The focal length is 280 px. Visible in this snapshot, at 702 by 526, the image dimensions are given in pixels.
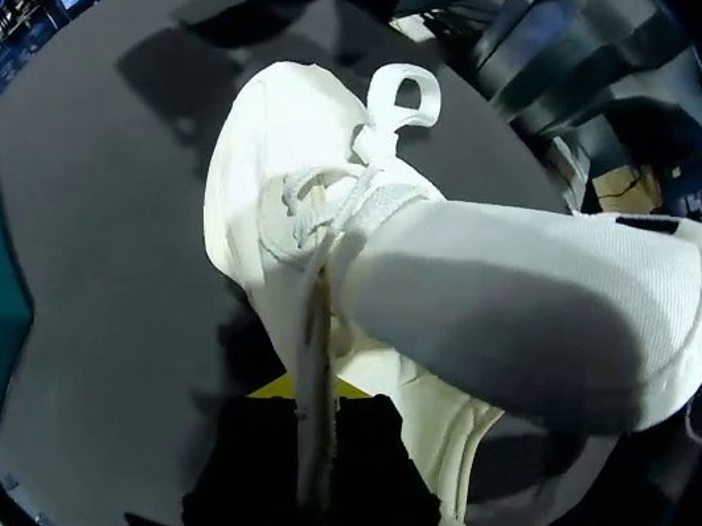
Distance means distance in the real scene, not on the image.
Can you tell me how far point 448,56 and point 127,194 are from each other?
0.861 metres

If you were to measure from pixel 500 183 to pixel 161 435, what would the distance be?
17.82 inches

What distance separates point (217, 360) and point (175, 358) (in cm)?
4.0

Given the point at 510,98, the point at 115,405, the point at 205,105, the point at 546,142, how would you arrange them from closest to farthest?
the point at 115,405 → the point at 205,105 → the point at 510,98 → the point at 546,142

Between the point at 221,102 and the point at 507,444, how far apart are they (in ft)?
1.683

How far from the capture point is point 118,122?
0.204m

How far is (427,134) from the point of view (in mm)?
281

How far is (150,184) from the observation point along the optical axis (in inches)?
8.17

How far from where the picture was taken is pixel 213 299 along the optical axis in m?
0.209

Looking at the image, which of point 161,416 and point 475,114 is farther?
point 475,114

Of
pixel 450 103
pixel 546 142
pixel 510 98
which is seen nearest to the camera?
pixel 450 103

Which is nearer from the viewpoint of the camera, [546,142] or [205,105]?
[205,105]

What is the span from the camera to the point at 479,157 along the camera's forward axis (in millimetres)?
294

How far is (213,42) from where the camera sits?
0.243 m

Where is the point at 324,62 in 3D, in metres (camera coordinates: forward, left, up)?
(0.269, 0.025, 0.237)

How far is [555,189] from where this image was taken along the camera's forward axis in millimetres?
328

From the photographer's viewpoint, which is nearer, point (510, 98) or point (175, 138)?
point (175, 138)

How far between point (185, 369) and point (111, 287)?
10.6cm

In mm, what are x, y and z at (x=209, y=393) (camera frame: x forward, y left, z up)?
(196, 117, -111)

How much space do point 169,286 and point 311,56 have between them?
29.8 cm

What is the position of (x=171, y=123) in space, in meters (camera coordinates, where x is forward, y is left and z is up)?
(0.219, 0.182, 0.148)

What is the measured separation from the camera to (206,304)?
0.207 meters

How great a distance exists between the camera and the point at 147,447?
0.555 feet
